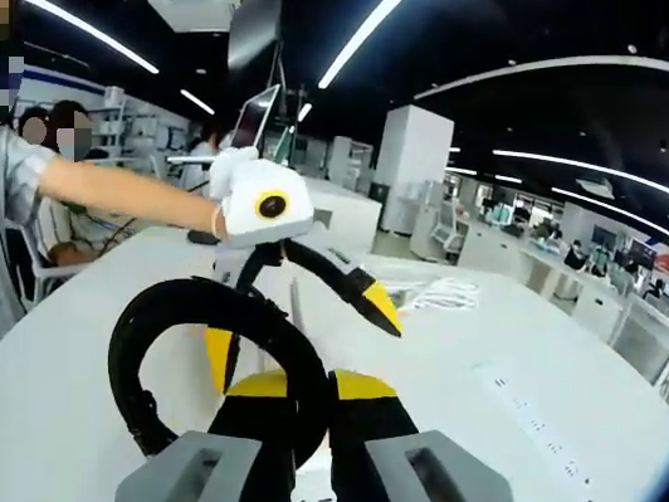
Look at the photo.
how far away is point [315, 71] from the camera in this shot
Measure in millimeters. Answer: 3748 millimeters.
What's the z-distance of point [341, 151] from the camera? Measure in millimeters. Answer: 5413 millimeters.
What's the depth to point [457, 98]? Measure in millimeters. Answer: 3467 millimeters.
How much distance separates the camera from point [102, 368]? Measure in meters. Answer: 0.153 meters.
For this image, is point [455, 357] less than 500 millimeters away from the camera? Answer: Yep.
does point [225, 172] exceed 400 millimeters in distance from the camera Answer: Nope.
